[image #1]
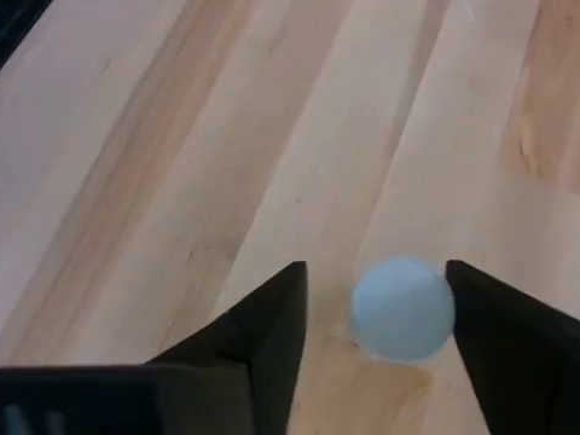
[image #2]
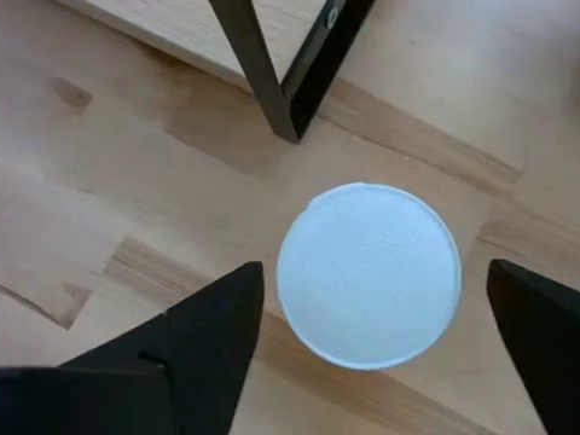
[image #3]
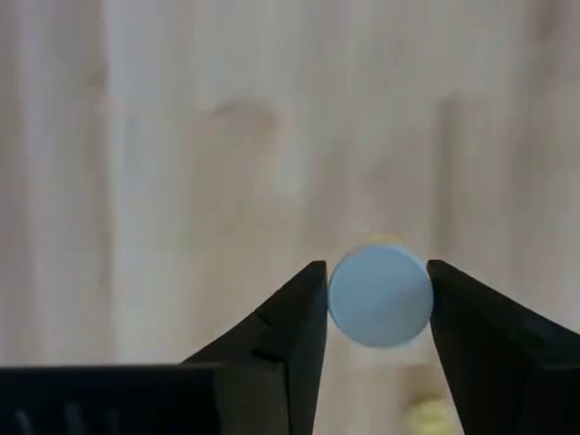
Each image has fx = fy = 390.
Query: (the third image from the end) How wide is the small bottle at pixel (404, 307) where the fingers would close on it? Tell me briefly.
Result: Probably around 1.0 inches.
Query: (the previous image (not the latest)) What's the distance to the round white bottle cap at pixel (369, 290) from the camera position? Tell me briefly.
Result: Maybe 3.8 inches.
